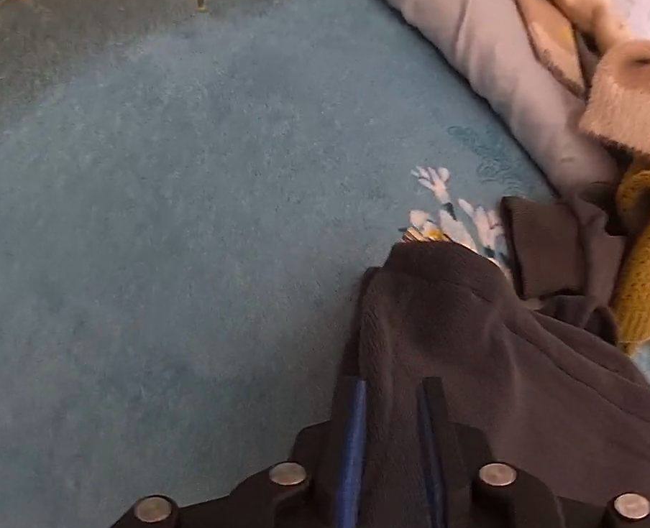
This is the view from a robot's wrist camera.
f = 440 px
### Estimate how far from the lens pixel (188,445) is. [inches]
~7.4 inches.

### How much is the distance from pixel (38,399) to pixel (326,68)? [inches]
~10.8 inches.

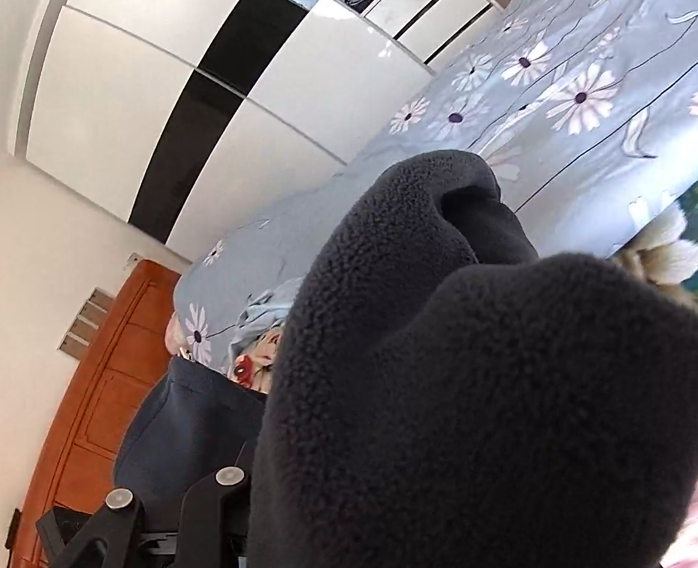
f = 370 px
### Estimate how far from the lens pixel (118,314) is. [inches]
~59.8 inches.

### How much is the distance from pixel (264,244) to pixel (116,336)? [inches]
~33.6 inches.

